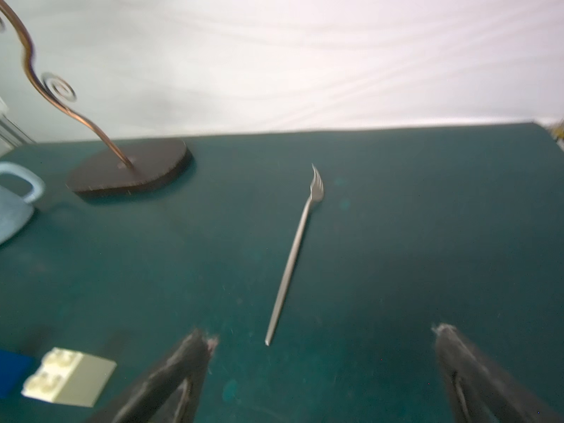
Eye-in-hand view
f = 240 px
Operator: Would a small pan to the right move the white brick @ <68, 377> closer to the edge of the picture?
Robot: yes
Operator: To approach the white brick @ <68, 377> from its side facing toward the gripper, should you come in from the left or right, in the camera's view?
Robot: right
